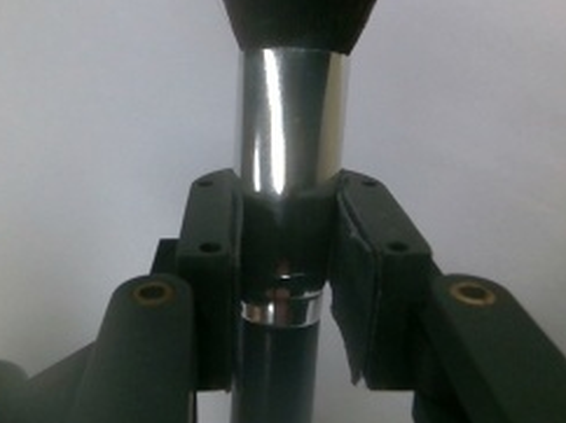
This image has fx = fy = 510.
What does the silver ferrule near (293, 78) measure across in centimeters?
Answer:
1.4 centimeters
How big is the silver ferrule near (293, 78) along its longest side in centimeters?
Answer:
4.3 centimeters
